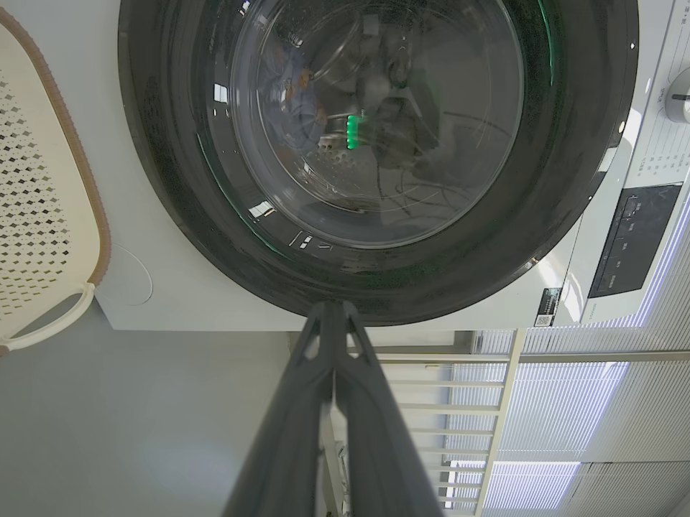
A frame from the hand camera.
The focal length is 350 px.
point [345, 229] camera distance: 41.4cm
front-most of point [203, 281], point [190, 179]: point [190, 179]
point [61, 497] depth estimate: 45.9cm
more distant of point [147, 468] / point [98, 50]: point [147, 468]
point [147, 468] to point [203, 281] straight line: 43.9cm
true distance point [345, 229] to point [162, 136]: 21.2cm
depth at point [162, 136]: 33.1cm
